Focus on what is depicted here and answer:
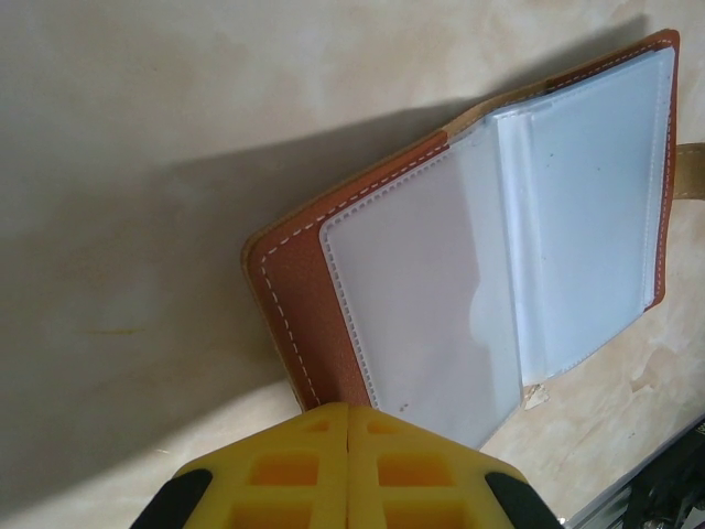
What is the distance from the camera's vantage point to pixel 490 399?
5.96 inches

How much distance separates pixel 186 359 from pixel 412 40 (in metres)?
0.087

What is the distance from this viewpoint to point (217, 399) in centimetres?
9.9

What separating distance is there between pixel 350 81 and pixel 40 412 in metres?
0.090

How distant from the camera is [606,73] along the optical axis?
12.7cm

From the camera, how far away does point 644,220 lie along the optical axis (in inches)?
6.42

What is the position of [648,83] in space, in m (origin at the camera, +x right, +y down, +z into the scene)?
(0.096, -0.058, 0.135)

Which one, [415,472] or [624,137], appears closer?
[415,472]

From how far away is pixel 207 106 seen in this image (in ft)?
0.261

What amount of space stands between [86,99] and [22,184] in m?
0.017

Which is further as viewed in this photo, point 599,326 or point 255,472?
point 599,326

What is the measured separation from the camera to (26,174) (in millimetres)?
69

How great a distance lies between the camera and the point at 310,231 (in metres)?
0.092

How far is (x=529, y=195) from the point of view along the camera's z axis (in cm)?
13.3

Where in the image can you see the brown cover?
[297,298]

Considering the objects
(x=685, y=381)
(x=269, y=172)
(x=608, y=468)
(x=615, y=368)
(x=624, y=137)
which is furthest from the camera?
(x=685, y=381)

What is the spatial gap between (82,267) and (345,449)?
0.056 metres

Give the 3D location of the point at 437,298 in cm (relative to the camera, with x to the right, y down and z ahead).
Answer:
(2.6, 0.8, 12.3)
